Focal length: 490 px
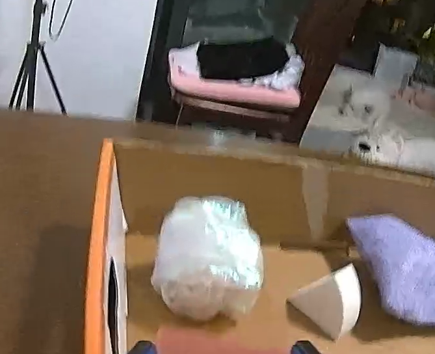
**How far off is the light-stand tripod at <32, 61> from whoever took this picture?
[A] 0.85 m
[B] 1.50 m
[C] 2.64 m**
B

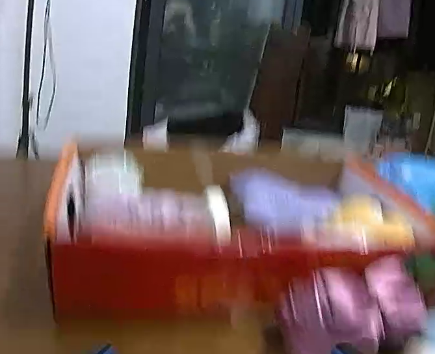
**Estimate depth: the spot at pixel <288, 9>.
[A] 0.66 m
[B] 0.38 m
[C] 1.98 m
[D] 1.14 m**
C

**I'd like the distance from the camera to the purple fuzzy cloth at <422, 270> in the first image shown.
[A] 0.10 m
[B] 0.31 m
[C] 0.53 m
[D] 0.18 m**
B

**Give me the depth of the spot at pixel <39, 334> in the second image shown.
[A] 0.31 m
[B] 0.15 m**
A

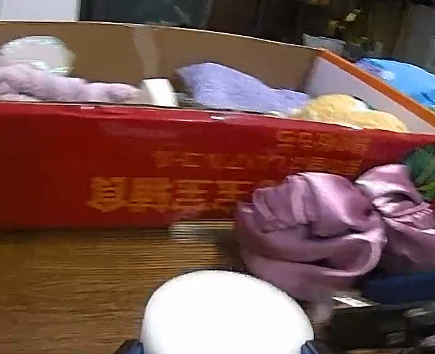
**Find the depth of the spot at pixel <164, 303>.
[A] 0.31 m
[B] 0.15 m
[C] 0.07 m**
B

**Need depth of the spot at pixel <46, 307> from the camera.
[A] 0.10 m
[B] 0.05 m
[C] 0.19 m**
C

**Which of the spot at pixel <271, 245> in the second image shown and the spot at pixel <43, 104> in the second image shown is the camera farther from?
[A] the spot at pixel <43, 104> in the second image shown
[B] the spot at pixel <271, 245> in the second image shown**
A

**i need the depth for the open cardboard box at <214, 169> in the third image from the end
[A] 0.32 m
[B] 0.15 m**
A

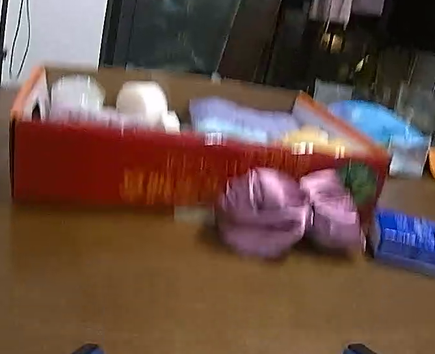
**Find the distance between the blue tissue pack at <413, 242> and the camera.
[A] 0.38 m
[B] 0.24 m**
A

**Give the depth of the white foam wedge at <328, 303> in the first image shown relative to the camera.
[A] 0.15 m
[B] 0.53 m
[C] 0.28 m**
C

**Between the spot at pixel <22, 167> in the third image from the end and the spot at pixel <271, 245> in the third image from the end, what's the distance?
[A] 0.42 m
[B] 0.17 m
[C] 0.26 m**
A

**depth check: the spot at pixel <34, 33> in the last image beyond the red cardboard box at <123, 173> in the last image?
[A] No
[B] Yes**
B

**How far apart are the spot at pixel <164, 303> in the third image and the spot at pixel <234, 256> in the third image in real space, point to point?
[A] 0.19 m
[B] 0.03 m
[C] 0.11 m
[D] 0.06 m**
C

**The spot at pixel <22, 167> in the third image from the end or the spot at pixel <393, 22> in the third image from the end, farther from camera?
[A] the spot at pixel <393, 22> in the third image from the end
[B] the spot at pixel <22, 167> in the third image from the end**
A

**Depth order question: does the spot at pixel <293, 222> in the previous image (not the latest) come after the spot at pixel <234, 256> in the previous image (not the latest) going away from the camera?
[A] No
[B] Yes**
A

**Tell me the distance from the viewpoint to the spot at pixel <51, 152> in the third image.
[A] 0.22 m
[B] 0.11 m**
A

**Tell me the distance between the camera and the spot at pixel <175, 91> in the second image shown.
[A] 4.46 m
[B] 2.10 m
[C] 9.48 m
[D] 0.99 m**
B

